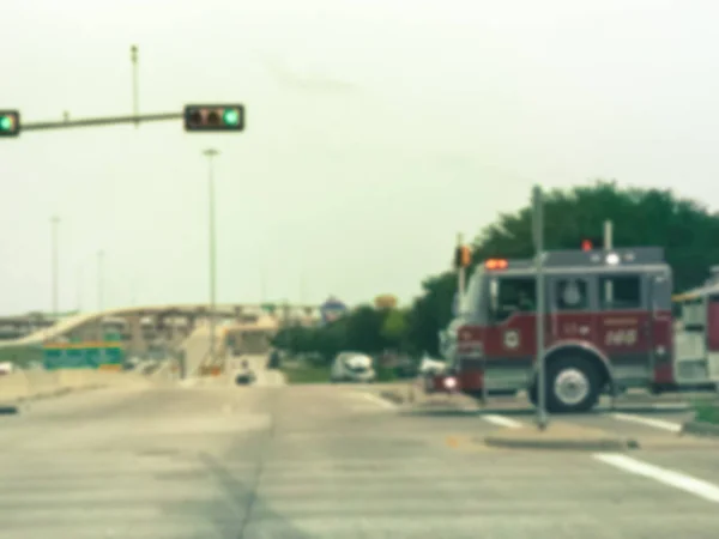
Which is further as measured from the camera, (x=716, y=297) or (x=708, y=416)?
(x=716, y=297)

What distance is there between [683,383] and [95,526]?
54.8ft

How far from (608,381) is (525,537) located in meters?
16.1

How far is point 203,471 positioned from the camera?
16.8 meters

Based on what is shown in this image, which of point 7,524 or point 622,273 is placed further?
point 622,273

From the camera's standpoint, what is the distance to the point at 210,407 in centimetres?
3366

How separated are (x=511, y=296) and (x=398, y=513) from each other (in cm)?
1470

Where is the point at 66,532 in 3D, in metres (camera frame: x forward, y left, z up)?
(11.65, 2.33, -2.09)

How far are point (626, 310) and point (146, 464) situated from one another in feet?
38.3

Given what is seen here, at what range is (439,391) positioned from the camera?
2789 cm

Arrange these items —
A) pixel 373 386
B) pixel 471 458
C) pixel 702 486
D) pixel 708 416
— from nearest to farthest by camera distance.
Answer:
1. pixel 702 486
2. pixel 471 458
3. pixel 708 416
4. pixel 373 386

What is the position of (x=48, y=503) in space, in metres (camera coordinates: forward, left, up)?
(13.76, 2.92, -2.20)

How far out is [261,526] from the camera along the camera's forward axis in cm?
1170

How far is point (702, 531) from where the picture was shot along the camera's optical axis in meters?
11.3

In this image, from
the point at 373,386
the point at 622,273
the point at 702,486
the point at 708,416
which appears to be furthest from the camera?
the point at 373,386

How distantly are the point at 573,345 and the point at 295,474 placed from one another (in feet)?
36.9

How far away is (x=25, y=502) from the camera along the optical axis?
13.9 m

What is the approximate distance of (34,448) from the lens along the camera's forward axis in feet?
69.7

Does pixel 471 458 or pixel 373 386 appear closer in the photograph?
pixel 471 458

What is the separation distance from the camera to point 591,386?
26531mm

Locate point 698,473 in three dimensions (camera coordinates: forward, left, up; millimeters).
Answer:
(15719, -3638, -2195)

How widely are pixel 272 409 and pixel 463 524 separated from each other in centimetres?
2064

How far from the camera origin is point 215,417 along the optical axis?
2902cm
